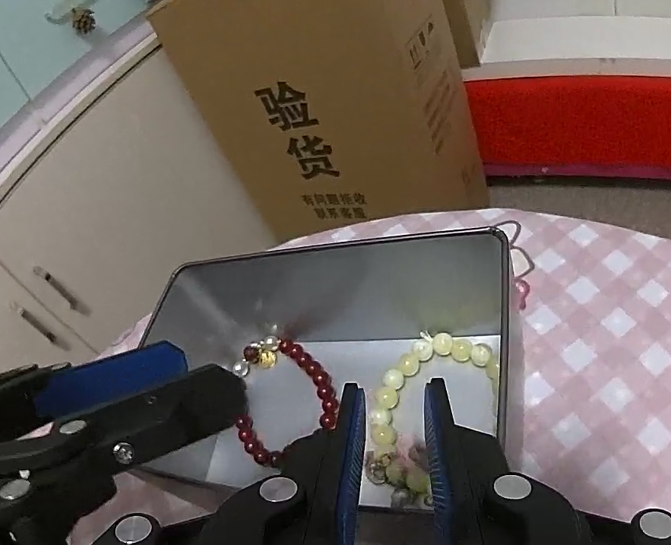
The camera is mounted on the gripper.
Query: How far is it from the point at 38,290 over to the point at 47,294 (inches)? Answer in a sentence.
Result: The segment joining the point at 38,290 and the point at 47,294 has a length of 0.8 in.
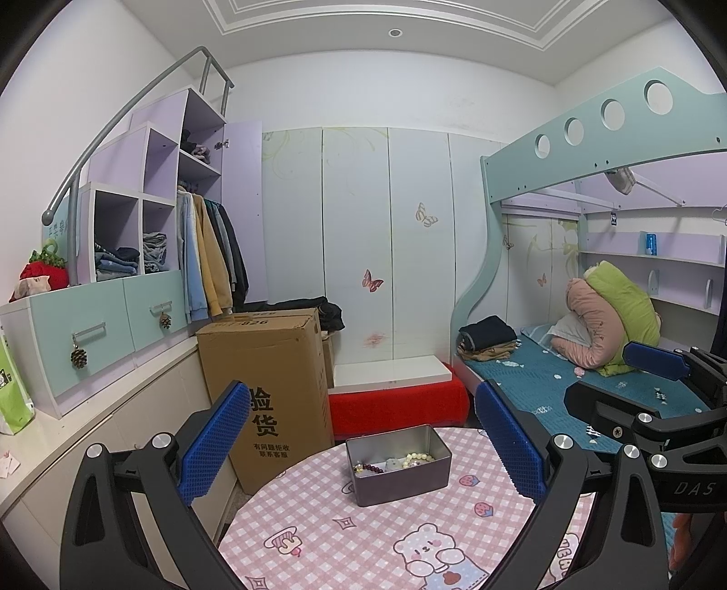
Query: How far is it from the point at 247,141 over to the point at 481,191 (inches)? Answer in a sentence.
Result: The segment joining the point at 247,141 and the point at 481,191 has a length of 59.4 in.
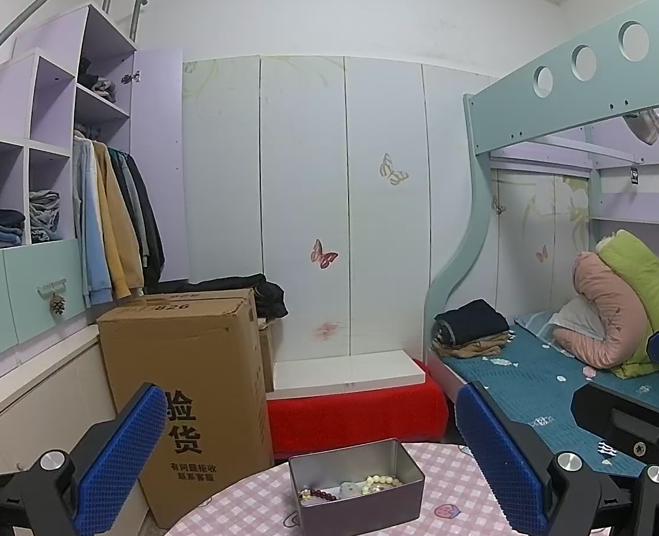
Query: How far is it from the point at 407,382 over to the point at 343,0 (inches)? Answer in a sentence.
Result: The segment joining the point at 407,382 and the point at 343,0 has a length of 75.5 in.
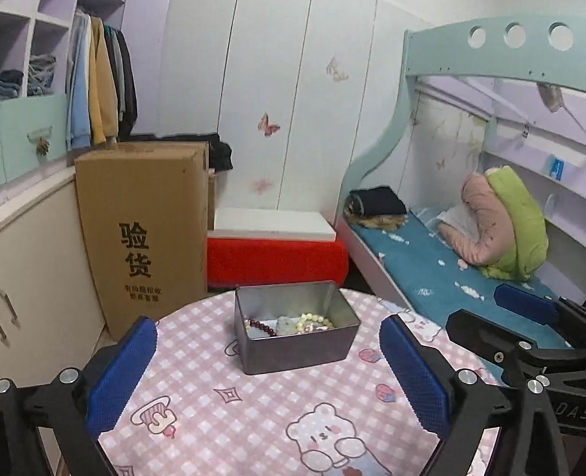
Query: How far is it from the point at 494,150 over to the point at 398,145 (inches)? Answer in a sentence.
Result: The segment joining the point at 494,150 and the point at 398,145 has a length of 34.6 in.
